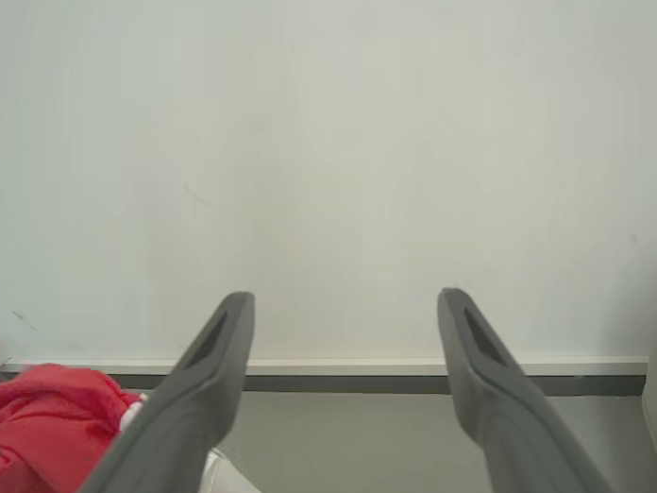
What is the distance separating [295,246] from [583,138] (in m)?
0.374

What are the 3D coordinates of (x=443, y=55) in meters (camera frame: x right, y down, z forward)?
(0.116, -0.195, 0.465)

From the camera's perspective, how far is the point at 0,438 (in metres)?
0.227

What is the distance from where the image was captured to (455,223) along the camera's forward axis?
1.828 ft

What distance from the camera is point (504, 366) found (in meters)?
0.081

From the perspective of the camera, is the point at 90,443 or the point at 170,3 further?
the point at 170,3

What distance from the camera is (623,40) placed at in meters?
0.417

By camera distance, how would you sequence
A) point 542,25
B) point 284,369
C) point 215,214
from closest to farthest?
1. point 542,25
2. point 215,214
3. point 284,369

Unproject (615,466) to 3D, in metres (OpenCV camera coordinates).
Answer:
(0.346, 0.266, 0.522)

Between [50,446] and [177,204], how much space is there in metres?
0.449

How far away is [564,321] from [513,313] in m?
0.066

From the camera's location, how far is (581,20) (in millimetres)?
418

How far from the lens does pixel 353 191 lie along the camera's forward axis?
0.570 meters

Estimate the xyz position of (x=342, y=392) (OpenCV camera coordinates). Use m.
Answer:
(0.021, 0.243, 0.758)

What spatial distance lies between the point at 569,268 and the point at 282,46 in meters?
0.426

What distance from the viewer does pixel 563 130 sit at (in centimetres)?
47.1

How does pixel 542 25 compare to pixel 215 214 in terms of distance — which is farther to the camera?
pixel 215 214

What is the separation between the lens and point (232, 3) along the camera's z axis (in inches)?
19.40

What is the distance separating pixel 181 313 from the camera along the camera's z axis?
0.756 meters

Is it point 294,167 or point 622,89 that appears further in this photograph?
point 294,167

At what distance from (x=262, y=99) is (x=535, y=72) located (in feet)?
0.975

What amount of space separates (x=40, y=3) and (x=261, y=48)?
27.0 cm

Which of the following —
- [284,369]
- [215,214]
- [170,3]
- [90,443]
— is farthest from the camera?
[284,369]
